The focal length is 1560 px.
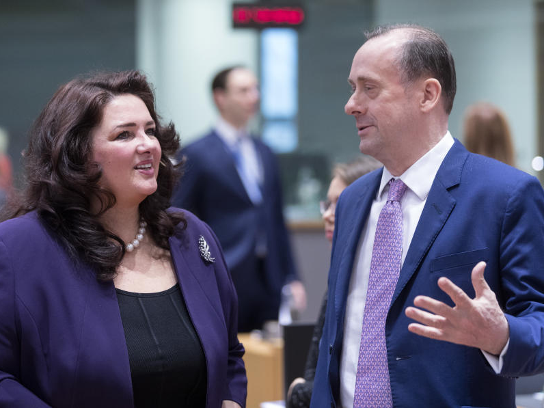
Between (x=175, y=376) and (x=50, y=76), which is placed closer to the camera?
(x=175, y=376)

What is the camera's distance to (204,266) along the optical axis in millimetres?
4436

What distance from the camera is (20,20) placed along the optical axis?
15.0 meters

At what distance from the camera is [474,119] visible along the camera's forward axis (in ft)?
26.1

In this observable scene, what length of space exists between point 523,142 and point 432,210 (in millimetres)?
10190

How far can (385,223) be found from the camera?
3892mm

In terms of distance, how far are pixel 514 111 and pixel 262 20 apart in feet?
9.85

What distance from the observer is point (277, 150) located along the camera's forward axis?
13916mm

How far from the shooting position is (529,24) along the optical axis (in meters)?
13.9

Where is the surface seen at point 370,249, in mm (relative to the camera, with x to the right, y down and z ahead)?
(252, 116, 4015)

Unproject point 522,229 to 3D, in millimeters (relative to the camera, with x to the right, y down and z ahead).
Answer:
(549, 57, 3434)

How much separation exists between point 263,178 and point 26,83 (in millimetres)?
6432

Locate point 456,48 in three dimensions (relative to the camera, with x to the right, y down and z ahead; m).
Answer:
(1.65, -1.39, 14.06)

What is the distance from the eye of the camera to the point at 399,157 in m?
3.92

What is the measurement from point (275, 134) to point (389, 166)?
10056 millimetres

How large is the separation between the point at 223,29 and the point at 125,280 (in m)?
10.1

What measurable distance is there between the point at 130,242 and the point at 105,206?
0.48 feet

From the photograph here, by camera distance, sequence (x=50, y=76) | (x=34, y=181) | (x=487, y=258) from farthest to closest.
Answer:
(x=50, y=76), (x=34, y=181), (x=487, y=258)

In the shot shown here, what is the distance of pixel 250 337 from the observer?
7.57m

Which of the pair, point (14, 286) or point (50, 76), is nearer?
point (14, 286)

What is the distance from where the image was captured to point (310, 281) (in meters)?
12.6

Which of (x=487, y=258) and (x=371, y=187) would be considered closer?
(x=487, y=258)

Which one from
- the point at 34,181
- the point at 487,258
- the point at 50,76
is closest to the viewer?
the point at 487,258
